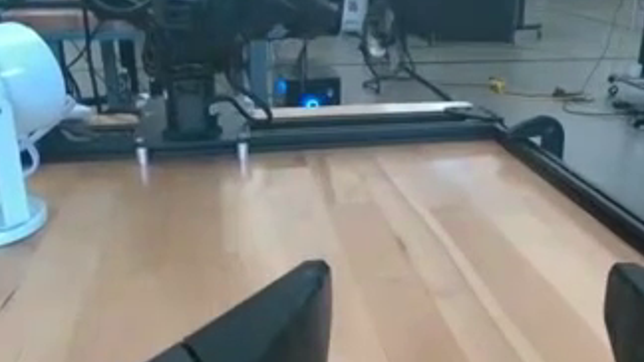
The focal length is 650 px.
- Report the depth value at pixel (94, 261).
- about 0.526 metres
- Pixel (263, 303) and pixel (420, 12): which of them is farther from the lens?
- pixel (420, 12)
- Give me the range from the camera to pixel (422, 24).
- about 4.197 metres
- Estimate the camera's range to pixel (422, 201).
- about 0.630 metres
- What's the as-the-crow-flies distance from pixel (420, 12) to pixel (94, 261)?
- about 3.927 metres
